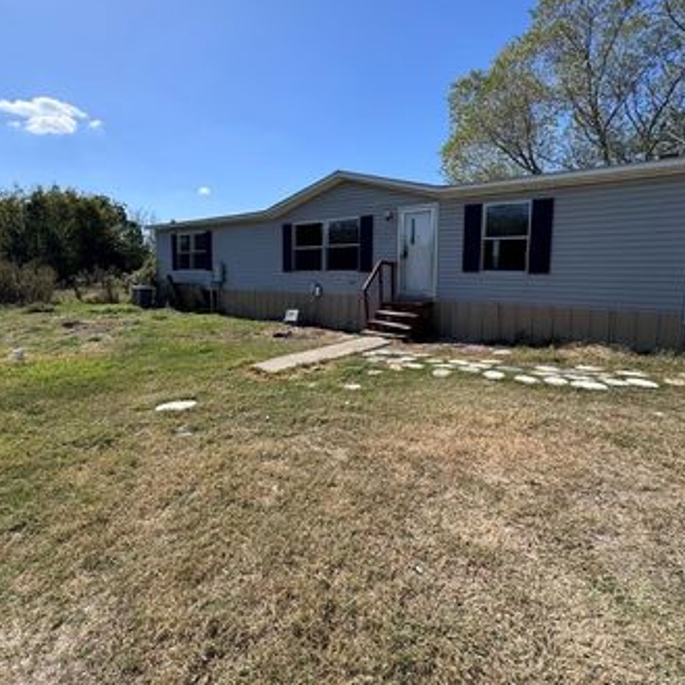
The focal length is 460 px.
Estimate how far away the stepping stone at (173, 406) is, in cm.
418.4
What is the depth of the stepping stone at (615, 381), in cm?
509.0
